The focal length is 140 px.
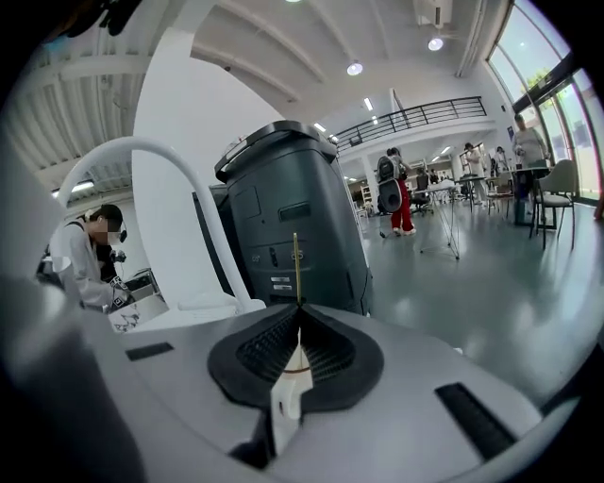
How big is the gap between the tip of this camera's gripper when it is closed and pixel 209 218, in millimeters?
115

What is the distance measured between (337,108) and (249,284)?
599.5 centimetres

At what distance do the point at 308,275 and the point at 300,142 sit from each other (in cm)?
48.8

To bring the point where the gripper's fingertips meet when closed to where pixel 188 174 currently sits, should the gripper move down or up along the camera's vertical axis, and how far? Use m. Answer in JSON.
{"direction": "up", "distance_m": 0.114}

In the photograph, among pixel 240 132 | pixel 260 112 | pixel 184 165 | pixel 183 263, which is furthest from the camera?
pixel 260 112

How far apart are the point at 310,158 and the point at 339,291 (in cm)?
49.7

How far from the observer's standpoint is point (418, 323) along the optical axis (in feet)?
1.848

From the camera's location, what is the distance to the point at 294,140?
45.4cm

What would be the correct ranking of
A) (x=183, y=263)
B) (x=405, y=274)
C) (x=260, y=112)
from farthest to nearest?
(x=260, y=112), (x=405, y=274), (x=183, y=263)

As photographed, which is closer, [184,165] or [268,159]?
[184,165]

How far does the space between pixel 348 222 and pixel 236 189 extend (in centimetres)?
52.7

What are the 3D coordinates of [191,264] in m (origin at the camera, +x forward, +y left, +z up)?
(0.476, 0.440, -0.114)

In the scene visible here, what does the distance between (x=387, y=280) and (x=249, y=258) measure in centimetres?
106.3

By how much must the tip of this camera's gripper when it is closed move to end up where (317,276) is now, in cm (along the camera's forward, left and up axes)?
(40.9, -6.4, -9.9)

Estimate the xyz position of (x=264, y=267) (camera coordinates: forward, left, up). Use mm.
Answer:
(617, 167, -141)

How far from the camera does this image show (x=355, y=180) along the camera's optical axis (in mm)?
5340

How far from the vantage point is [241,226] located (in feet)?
2.131

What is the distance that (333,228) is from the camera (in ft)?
1.633

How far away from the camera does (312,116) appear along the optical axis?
4.452 metres

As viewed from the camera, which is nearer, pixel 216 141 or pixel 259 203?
pixel 259 203

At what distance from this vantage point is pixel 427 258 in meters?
1.146

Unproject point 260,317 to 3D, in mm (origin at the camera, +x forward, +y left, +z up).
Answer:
(81, 26, -51)

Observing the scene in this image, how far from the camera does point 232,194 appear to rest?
63.9 centimetres

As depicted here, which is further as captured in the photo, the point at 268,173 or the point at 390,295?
the point at 390,295

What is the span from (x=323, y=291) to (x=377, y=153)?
525.4cm

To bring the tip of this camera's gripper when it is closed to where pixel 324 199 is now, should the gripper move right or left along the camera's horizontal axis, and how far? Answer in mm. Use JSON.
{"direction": "right", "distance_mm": 83}

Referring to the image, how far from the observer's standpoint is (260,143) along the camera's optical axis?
0.469m
